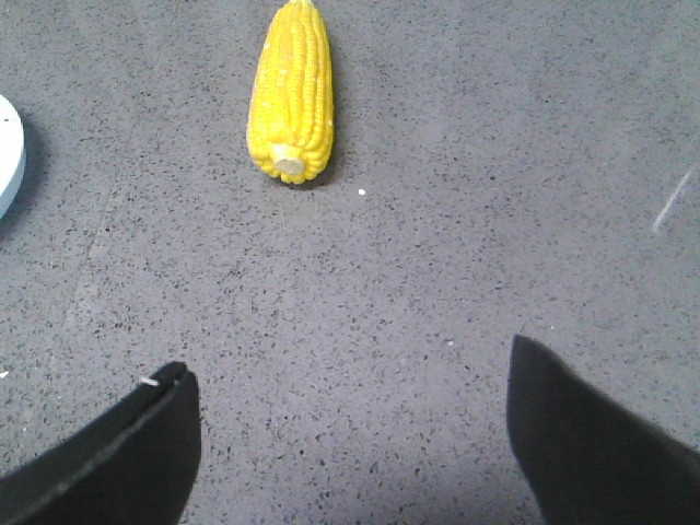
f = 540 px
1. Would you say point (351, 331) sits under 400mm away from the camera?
Yes
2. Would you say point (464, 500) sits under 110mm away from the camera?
No
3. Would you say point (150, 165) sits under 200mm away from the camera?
No
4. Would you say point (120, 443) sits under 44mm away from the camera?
No
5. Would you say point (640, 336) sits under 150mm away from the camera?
No
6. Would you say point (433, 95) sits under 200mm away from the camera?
No
